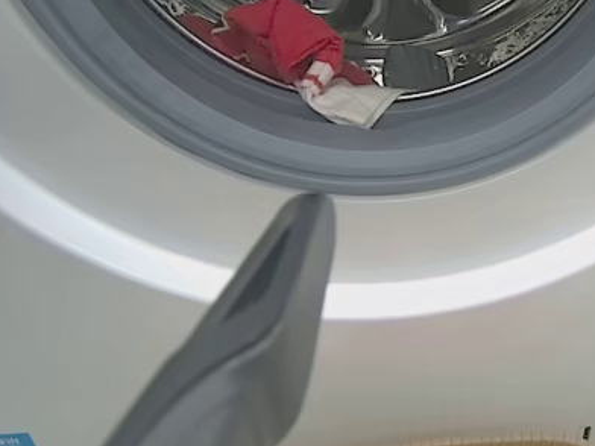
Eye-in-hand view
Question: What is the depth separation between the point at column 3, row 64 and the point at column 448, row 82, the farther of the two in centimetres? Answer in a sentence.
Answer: The point at column 448, row 82 is 5.2cm farther back.

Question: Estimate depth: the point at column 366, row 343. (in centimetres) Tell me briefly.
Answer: Somewhere near 42.1cm.

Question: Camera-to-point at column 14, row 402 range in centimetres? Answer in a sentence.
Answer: The point at column 14, row 402 sits about 46.7cm away.

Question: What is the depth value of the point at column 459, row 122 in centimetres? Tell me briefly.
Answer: Around 36.1cm.

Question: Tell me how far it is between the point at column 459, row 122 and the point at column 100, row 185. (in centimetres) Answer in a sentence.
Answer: My estimate is 17.0cm.

